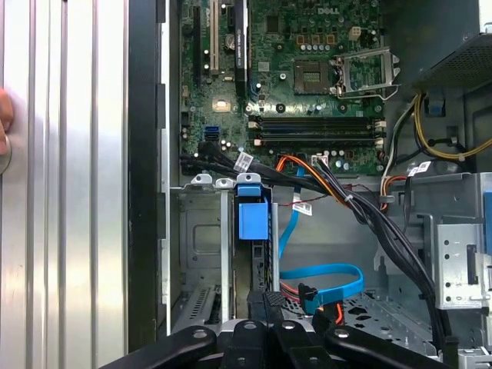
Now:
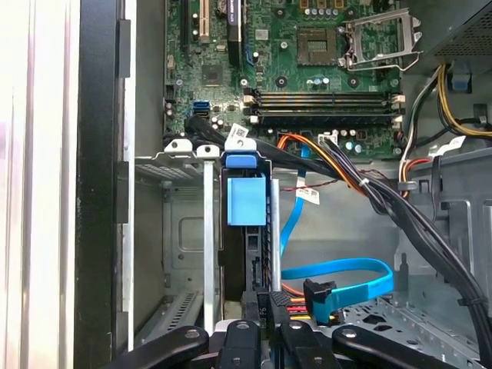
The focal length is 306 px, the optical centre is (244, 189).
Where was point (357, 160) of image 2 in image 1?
[345, 175]
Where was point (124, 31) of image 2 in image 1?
[160, 93]
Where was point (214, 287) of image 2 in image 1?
[228, 286]
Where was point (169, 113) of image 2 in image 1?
[184, 136]
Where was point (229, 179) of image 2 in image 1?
[240, 204]
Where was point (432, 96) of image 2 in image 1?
[410, 120]
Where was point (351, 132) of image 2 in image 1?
[340, 152]
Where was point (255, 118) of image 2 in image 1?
[258, 141]
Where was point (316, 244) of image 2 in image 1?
[310, 247]
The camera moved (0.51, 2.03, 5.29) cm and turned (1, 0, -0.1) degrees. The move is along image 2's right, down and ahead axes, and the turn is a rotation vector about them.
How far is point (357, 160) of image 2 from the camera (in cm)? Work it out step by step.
Match in image 1: (345, 175)
Lens distortion: small
Without the rotation = (345, 175) rotated by (-1, 0, 0.1) degrees = (345, 181)
Disparity in y = 181 - 160 = 21 px
Pixels from centre = 181 - 189 = -8 px
Depth = (focal length * move down - pixels from centre * move ahead) / disparity = (306 * 2.03 - (-8) * 5.29) / 21 = (621.18 - (-42.32)) / 21 = 663.5 / 21 = 31.6 cm
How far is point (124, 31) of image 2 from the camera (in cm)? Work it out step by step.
Match in image 1: (160, 93)
Lens distortion: small
Without the rotation = (160, 93) rotated by (-1, 0, 0.1) degrees = (161, 99)
Disparity in y = 99 - 31 = 68 px
Pixels from centre = 99 - 189 = -90 px
Depth = (focal length * move down - pixels from centre * move ahead) / disparity = (306 * 2.03 - (-90) * 5.29) / 68 = (621.18 - (-476.1)) / 68 = 1097.28 / 68 = 16.1 cm
